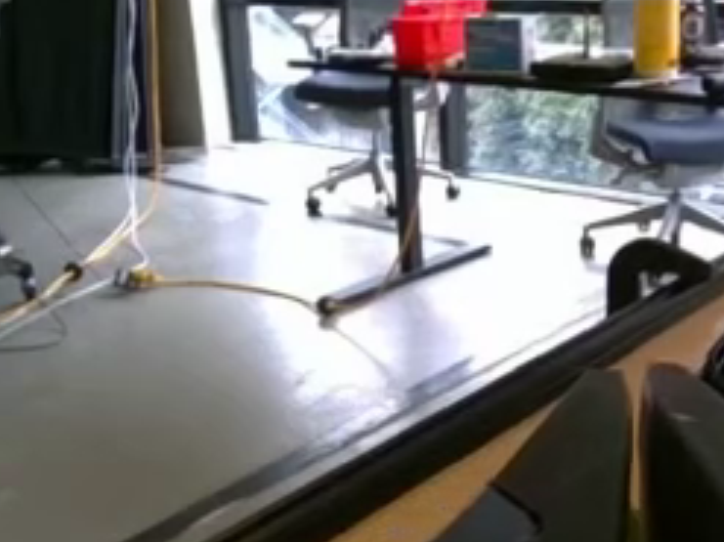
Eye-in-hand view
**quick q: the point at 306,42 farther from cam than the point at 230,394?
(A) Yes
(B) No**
A

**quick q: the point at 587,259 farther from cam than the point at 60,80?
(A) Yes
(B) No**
B

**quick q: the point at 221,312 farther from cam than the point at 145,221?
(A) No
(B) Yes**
A

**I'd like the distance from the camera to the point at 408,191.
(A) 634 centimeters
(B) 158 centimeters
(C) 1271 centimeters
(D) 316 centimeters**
D

